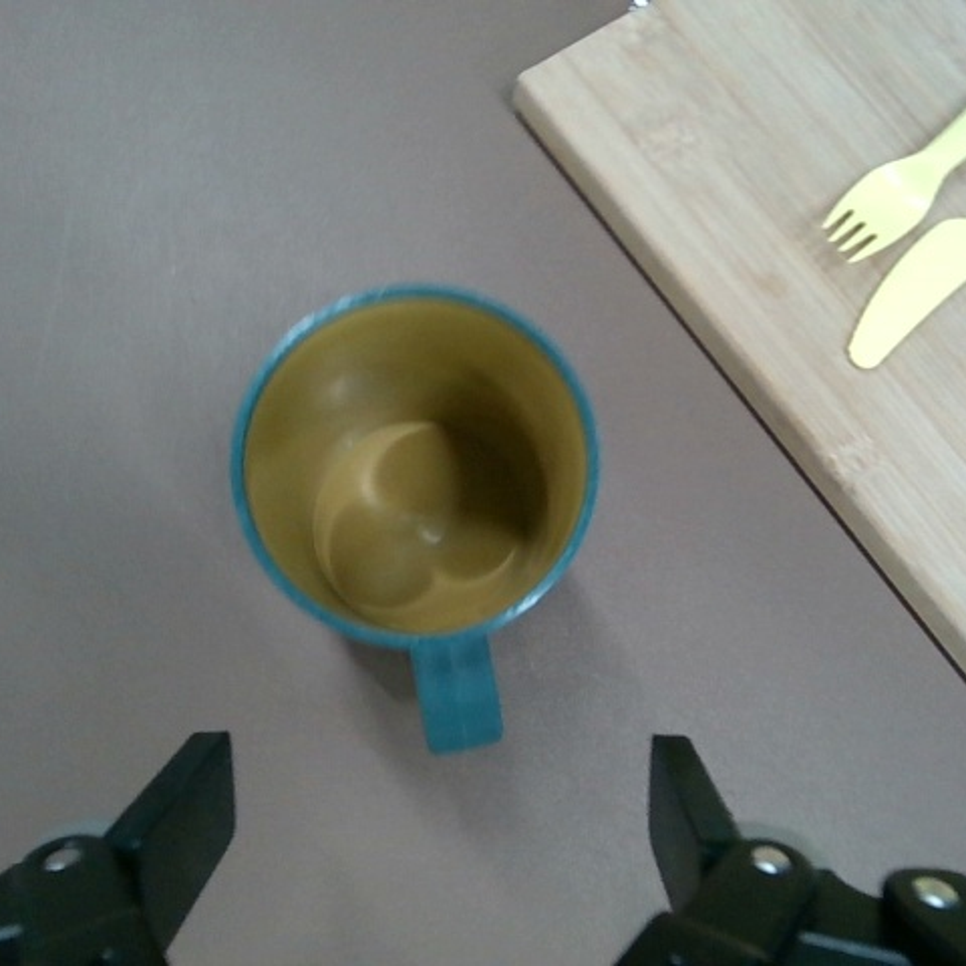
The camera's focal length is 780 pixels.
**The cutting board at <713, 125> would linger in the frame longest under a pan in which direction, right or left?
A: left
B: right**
B

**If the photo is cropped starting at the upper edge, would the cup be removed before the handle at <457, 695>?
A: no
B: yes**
B

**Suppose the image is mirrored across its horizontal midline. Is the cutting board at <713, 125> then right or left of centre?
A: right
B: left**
A

